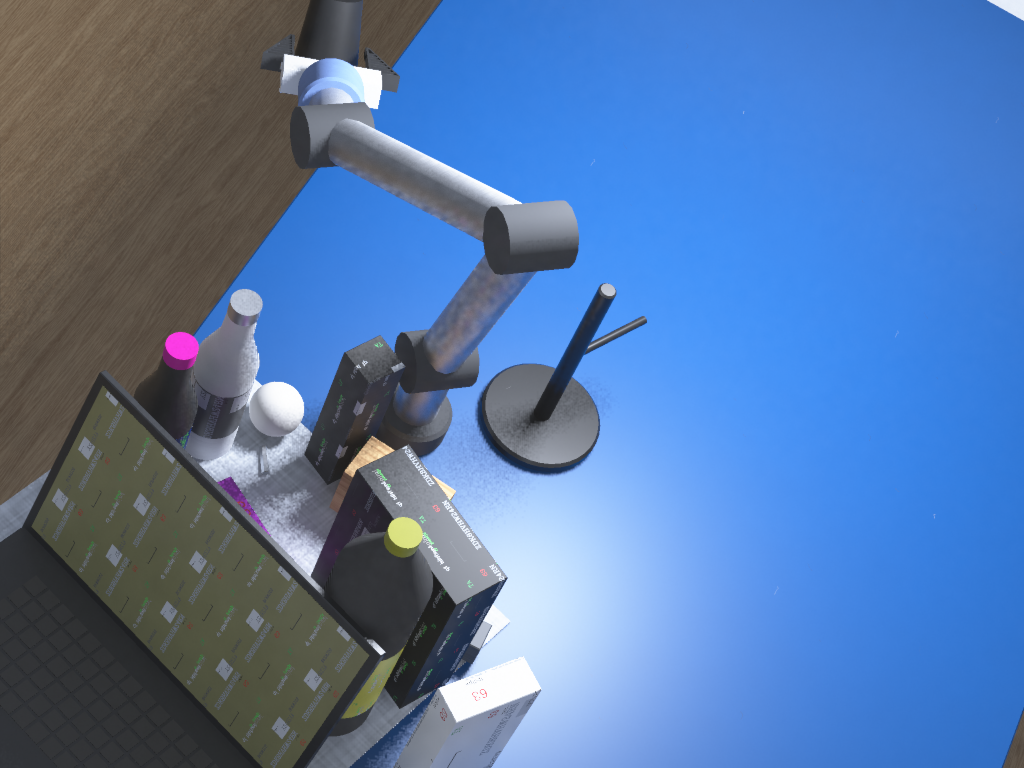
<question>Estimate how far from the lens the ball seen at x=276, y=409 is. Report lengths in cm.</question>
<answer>231cm</answer>
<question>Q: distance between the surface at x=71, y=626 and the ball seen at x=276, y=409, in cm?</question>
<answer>30cm</answer>
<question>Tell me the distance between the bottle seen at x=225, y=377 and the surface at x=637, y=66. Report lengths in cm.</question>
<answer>81cm</answer>
